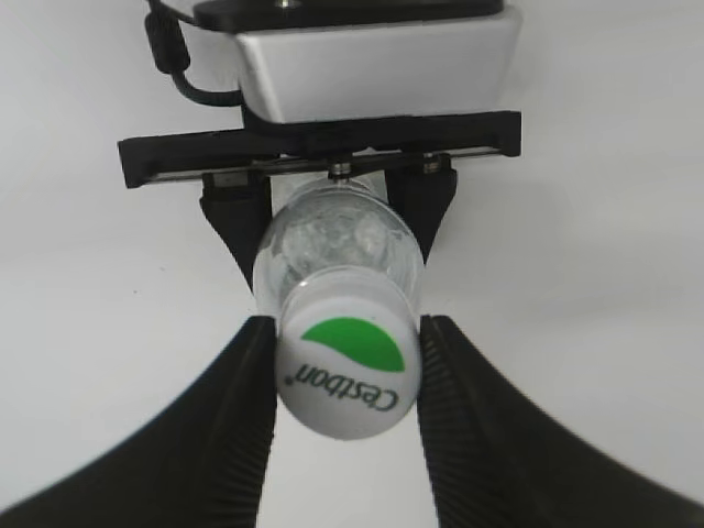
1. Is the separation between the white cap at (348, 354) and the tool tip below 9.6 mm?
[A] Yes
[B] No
[B]
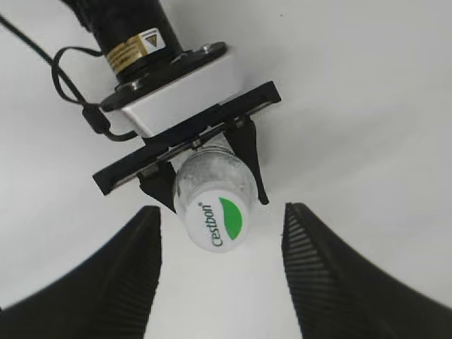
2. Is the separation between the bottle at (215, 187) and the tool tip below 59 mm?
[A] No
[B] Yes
[B]
